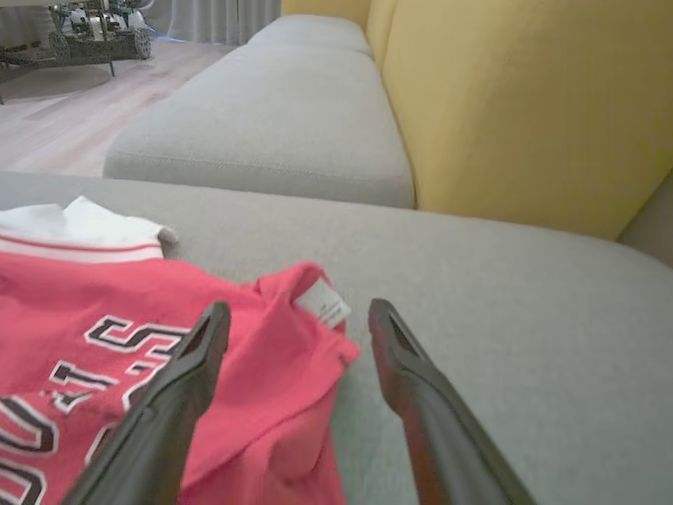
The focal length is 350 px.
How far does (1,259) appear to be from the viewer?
0.752ft

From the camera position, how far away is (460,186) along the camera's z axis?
1.764ft

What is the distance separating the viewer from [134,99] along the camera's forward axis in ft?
5.514

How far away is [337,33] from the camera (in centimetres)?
161.9

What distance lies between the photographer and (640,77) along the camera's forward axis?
0.419 meters

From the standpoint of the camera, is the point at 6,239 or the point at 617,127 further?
the point at 617,127

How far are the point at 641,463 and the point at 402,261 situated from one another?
20.6 cm

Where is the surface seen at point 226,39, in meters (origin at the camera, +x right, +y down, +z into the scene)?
(-0.955, -1.876, 2.937)

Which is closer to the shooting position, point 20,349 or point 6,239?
point 20,349

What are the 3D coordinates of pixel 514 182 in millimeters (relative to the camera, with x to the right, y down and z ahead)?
(246, -97, 514)

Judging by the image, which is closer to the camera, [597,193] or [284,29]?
[597,193]

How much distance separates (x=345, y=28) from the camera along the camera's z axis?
182.3cm

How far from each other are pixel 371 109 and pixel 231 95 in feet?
1.015

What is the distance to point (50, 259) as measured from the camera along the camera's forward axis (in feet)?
0.780

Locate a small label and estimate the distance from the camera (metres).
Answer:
(322, 303), 0.220 metres

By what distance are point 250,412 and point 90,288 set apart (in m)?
0.153

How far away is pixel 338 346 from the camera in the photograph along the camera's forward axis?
0.626ft

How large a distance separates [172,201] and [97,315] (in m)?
0.186
